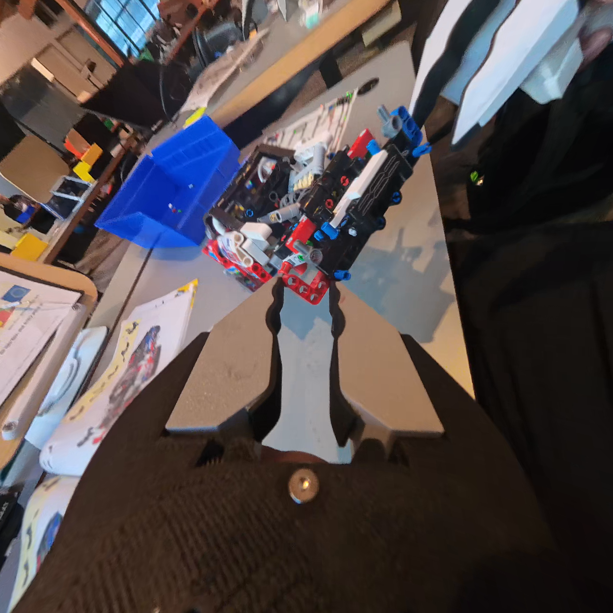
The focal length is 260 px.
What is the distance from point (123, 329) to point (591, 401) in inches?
23.91

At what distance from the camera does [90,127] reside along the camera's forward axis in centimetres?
332.4

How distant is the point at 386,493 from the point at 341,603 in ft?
0.056

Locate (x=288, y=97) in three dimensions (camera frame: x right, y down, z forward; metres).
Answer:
(-0.035, -0.412, 0.507)

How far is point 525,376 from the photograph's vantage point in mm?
211

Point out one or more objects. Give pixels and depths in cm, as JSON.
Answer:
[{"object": "blue bin", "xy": [172, 189], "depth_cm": 65.8}, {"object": "grey table", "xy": [398, 298], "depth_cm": 20.9}, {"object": "open instruction booklet", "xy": [132, 358], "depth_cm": 40.3}, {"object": "black Lego chassis", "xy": [358, 212], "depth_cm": 12.9}]

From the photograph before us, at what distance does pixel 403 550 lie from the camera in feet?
0.138

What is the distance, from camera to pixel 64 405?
0.466 m

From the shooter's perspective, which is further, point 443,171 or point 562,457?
point 443,171

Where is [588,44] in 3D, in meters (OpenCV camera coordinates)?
(0.168, -0.157, 0.154)

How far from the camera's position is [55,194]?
4.984 ft

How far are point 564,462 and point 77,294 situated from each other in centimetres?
66.7

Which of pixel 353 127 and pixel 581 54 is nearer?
pixel 581 54

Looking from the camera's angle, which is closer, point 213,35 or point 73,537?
point 73,537

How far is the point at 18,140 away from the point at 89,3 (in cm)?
564.4

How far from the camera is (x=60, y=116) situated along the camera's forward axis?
4.855 meters

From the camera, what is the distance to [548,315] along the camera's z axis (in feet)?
0.712

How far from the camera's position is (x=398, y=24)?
484 mm
